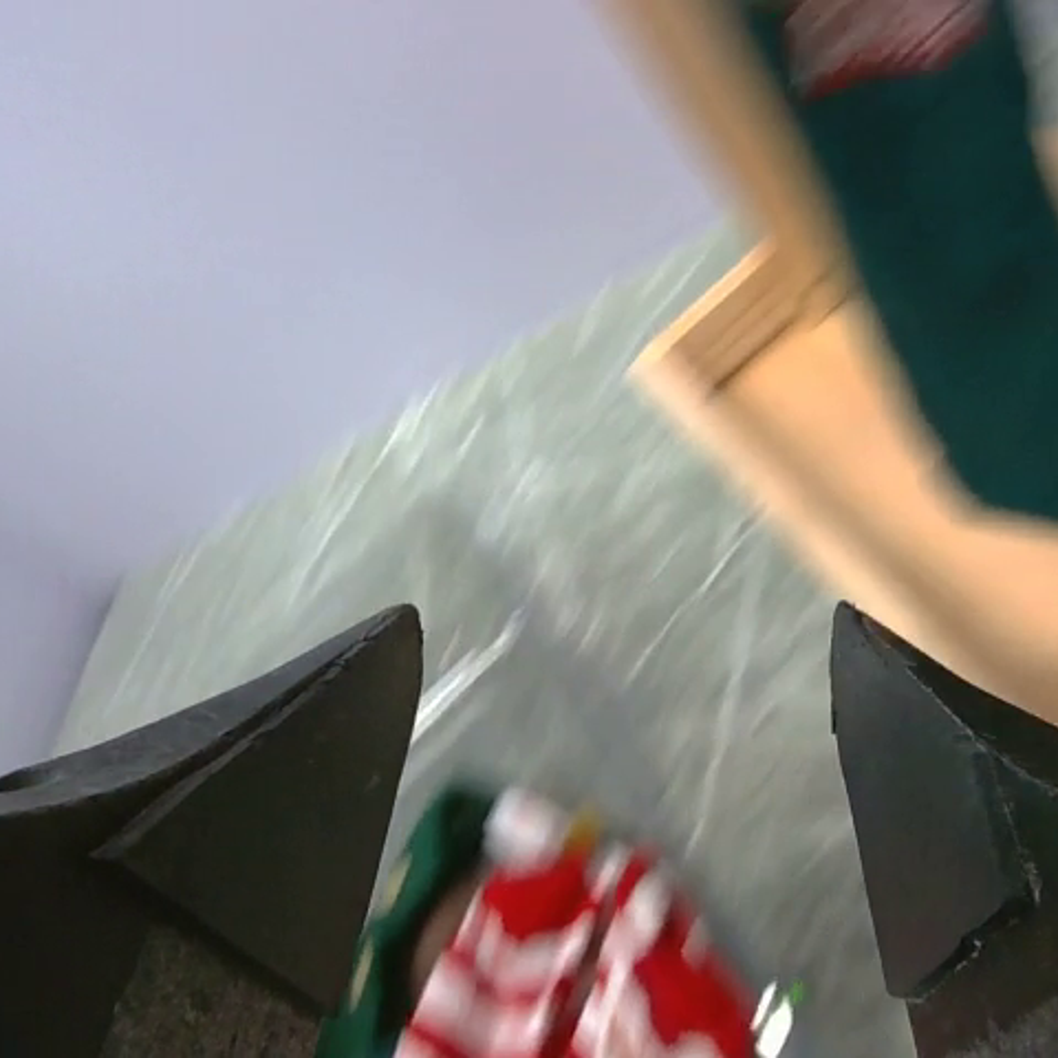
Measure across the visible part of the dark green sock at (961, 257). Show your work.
Actual span ≈ 5.1 cm
Endpoints: (872, 297), (1055, 216)
Span in the image = √((1055 - 872)² + (297 - 216)²) = 200 px
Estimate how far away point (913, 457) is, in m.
0.421
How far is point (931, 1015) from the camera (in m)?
0.095
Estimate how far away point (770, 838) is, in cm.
36.2
